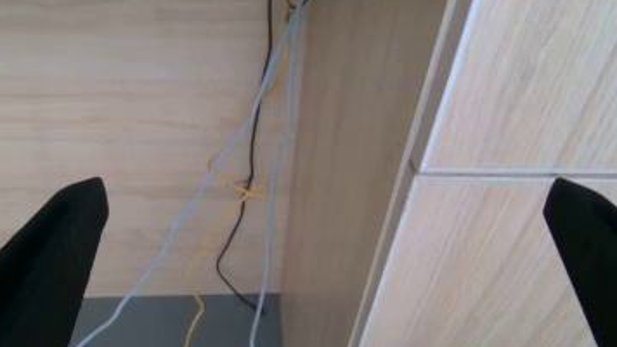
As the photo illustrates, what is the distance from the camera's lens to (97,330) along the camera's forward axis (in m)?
1.211

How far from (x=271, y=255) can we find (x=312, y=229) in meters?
0.434

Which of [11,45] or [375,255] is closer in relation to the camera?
[375,255]

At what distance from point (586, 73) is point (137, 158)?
33.16 inches

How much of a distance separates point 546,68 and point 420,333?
0.952 feet

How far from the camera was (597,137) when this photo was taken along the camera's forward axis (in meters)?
0.382

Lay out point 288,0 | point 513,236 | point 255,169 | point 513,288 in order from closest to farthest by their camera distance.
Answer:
point 513,236 < point 513,288 < point 288,0 < point 255,169

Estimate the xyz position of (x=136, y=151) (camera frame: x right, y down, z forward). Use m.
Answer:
(-0.315, -0.037, 1.024)

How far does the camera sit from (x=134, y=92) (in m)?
0.942

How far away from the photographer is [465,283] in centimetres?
48.5

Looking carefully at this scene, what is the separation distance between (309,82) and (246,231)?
0.460 metres

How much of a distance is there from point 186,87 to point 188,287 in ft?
1.773

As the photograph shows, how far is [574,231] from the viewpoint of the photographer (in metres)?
0.123

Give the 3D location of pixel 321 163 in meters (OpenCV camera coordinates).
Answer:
(0.015, -0.010, 0.738)

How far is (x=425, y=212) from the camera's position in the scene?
41.9 cm

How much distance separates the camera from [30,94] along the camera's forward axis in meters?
0.922

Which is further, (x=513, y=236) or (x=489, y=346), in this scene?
(x=489, y=346)

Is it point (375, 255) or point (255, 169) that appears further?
point (255, 169)

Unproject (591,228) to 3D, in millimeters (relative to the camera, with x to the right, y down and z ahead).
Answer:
(57, 11, 115)

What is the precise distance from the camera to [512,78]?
34.4 cm

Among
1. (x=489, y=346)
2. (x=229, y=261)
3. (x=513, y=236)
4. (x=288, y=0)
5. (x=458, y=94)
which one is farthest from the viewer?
(x=229, y=261)

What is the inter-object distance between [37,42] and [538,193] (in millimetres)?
764

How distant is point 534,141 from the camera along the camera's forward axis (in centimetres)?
37.9
